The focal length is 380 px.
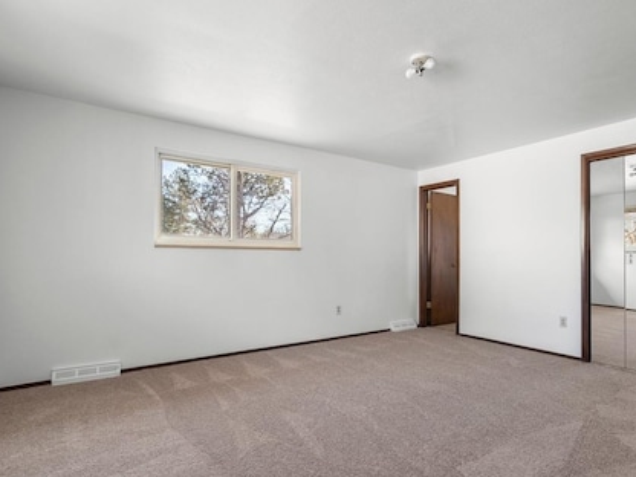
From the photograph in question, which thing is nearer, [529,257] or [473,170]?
[529,257]

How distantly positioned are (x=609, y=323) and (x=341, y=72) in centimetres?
347

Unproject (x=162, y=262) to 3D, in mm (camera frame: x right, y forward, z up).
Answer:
(-1457, 3887, -242)

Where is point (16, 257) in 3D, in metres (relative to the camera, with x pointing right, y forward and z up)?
(-2.37, 3.37, -0.17)

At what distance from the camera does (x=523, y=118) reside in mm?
3409

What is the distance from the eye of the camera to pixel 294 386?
309 cm

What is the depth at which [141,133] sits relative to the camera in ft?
12.8

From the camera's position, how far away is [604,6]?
6.06 feet

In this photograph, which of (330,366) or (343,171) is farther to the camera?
(343,171)

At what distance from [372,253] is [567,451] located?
3581 millimetres

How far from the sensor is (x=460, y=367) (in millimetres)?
3412

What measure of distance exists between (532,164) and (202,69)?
11.6 feet

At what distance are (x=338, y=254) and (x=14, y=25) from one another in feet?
11.5

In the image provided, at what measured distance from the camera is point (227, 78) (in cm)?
297

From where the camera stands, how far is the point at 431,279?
5576 mm

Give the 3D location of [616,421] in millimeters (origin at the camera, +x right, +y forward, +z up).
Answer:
(1916, 2133, -1169)

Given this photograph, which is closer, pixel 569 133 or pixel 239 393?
pixel 239 393

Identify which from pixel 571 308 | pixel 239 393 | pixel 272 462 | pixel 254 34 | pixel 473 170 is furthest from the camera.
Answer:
pixel 473 170

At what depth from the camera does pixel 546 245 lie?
3901 mm

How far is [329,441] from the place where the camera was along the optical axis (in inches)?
83.5

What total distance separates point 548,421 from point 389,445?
3.55 ft

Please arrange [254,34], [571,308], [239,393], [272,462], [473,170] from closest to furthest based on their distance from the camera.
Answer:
[272,462], [254,34], [239,393], [571,308], [473,170]

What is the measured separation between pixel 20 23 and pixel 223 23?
1186 mm
